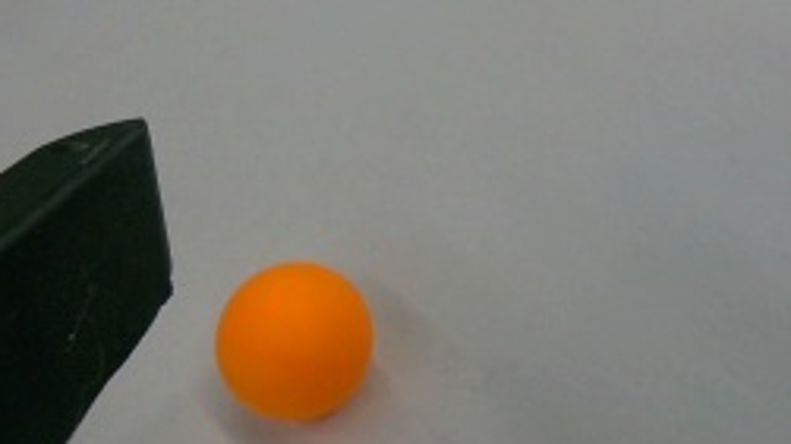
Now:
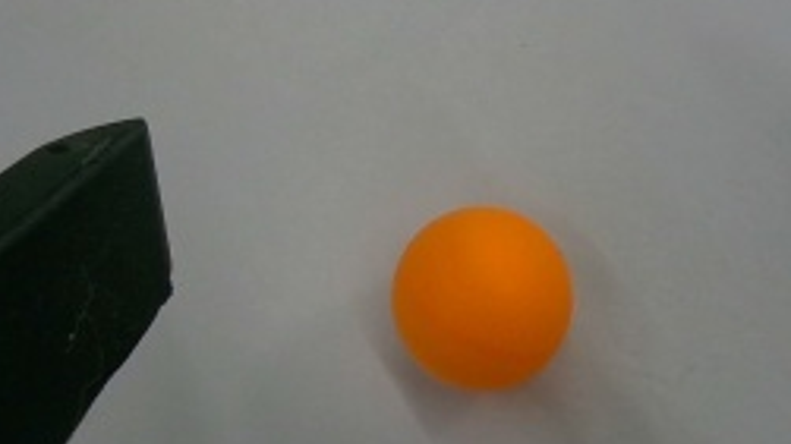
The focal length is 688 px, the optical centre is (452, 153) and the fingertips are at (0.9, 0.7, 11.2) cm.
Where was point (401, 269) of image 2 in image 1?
[222, 322]
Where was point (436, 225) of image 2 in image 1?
[251, 280]
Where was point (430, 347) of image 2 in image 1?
[251, 383]
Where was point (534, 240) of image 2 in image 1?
[335, 282]
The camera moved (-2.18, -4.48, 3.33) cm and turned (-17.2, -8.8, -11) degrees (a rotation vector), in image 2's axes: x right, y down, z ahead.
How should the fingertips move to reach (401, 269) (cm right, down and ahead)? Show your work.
Match in image 1: (222, 322)
Lens distortion: small
Without the rotation = (222, 322) rotated by (17.2, 8.8, 11) degrees = (331, 76)
Disparity in y = 76 − 269 = -193 px
Pixels from centre = 76 − 153 = -77 px
Depth = (focal length × move down − pixels from centre × move ahead) / disparity = (688 × (-4.48) − (-77) × 3.33) / (-193) = (-3082.24 − (-256.41)) / (-193) = -2825.83 / (-193) = 14.6 cm
Right of the camera = (x − centre x) × depth / focal length = (401 − 452) × 14.6 / 688 = -1.1 cm
Down from the camera = (y − centre y) × depth / focal length = (269 − 153) × 14.6 / 688 = 2.5 cm
From the fingertips = (right, down, depth) − fingertips = (-1.1, 2.5, 14.6) − (0.9, 0.7, 11.2) = (-2.0, 1.8, 3.4) cm
Is that point where the fingertips would close? no
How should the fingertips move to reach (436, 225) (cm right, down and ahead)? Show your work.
Match in image 1: (251, 280)
Lens distortion: small
Without the rotation = (251, 280) rotated by (17.2, 8.8, 11) degrees = (362, 42)
Disparity in y = 42 − 225 = -183 px
Pixels from centre = 42 − 153 = -111 px
Depth = (focal length × move down − pixels from centre × move ahead) / disparity = (688 × (-4.48) − (-111) × 3.33) / (-183) = (-3082.24 − (-369.63)) / (-183) = -2712.61 / (-183) = 14.8 cm
Right of the camera = (x − centre x) × depth / focal length = (436 − 452) × 14.8 / 688 = -0.3 cm
Down from the camera = (y − centre y) × depth / focal length = (225 − 153) × 14.8 / 688 = 1.5 cm
From the fingertips = (right, down, depth) − fingertips = (-0.3, 1.5, 14.8) − (0.9, 0.7, 11.2) = (-1.2, 0.8, 3.6) cm
Is that point where the fingertips would close? no
